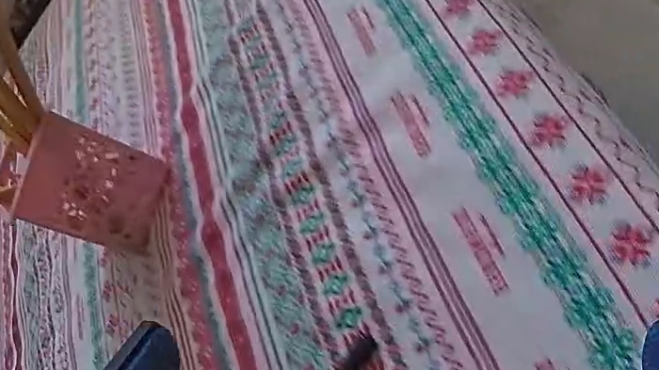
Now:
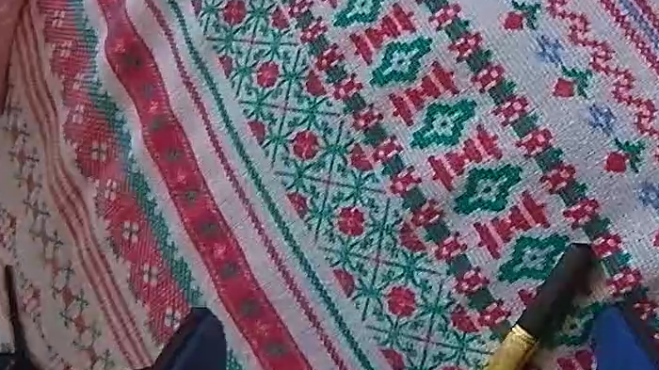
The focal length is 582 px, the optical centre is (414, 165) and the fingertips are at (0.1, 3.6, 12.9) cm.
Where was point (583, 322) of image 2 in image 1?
out of view
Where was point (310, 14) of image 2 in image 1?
[290, 226]
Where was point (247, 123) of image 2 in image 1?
[260, 277]
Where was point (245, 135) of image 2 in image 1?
[258, 283]
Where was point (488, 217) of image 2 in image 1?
[347, 331]
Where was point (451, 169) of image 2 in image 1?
[335, 307]
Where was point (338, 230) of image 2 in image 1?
[289, 333]
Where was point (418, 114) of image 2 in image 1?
[327, 279]
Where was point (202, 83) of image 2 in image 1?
[243, 255]
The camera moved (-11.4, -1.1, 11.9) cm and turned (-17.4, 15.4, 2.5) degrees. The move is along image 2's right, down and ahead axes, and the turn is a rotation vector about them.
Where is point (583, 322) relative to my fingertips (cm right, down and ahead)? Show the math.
Same point in image 1: out of view, so can't triangulate
Depth by eye ≈ 12.3 cm
Right of the camera ≈ 3.8 cm
Down from the camera ≈ 3.5 cm
Offset = (right, down, depth) - fingertips = (3.8, 3.5, 12.3) - (0.1, 3.6, 12.9) = (3.7, -0.1, -0.6) cm
Is that point where the fingertips would close? maybe
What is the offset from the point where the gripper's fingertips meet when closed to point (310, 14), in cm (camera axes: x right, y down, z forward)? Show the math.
Same point in image 1: (290, 226)
Lens distortion: small
Without the rotation = (290, 226) rotated by (17.4, -15.4, -2.5) degrees = (107, 53)
Shift in x = 107 - 310 = -203 px
Pixels from centre = 107 - 414 = -307 px
Depth = (focal length · move right - pixels from centre · move ahead) / shift = (582 · (-11.4) - (-307) · 11.9) / (-203) = (-6634.8 - (-3653.3)) / (-203) = -2981.5 / (-203) = 14.7 cm
Right of the camera ≈ -2.7 cm
Down from the camera ≈ -4.0 cm
Offset = (right, down, depth) - fingertips = (-2.7, -4.0, 14.7) - (0.1, 3.6, 12.9) = (-2.8, -7.6, 1.8) cm
Is that point where the fingertips would close? no
